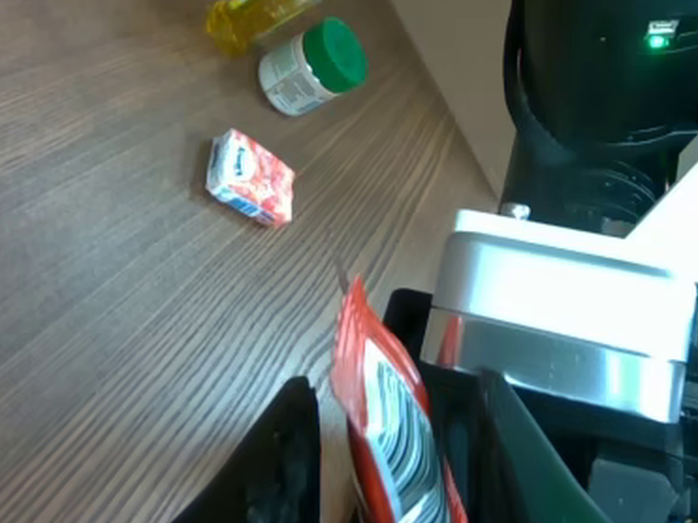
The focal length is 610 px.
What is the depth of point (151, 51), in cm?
46.9
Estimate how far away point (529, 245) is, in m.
0.100
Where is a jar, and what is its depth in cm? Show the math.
Location: (313, 68)
Opposite edges: (266, 91), (358, 44)
Size in the image = √((358 - 266)² + (91 - 44)²) = 103 px
Physical size ≈ 9.6 cm
Distance = focal length × physical size / size in the image = 610 × 9.6 / 103 = 56.9 cm
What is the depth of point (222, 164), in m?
0.467
